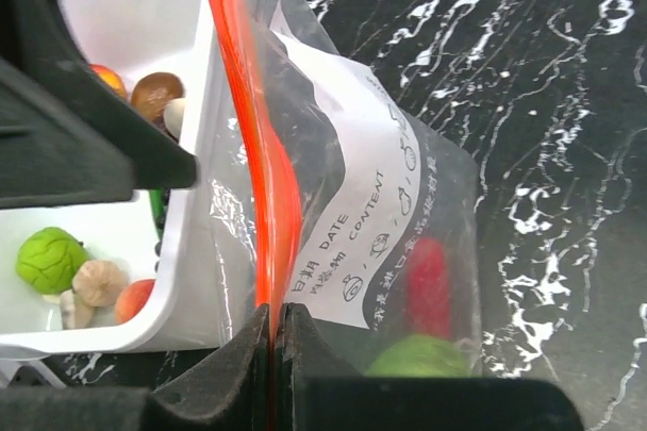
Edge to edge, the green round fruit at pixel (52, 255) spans 0.06 meters.
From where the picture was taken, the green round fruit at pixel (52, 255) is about 0.47 meters away.
